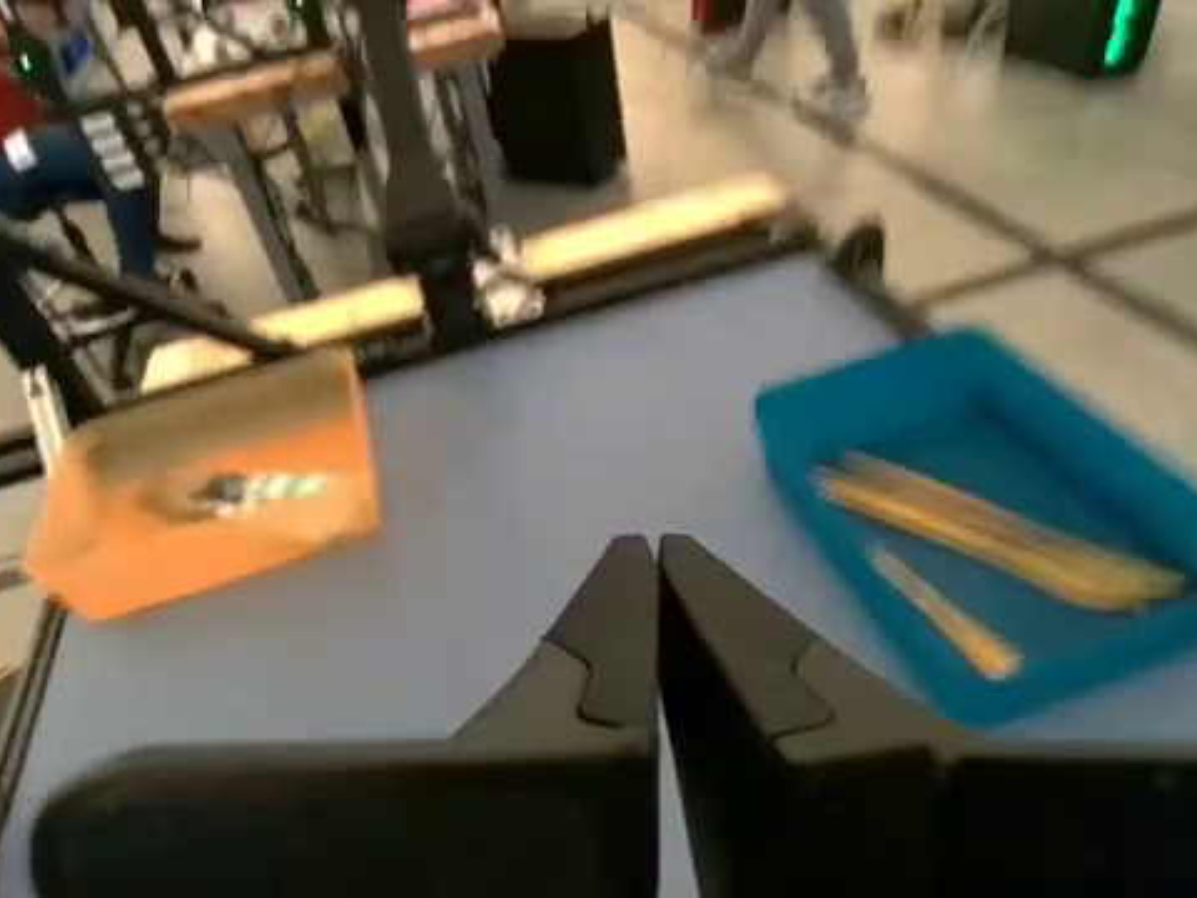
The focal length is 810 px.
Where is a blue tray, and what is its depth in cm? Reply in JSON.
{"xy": [946, 407], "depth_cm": 60.3}
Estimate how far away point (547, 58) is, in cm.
264.6
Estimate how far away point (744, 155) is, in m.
3.057
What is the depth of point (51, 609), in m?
0.616
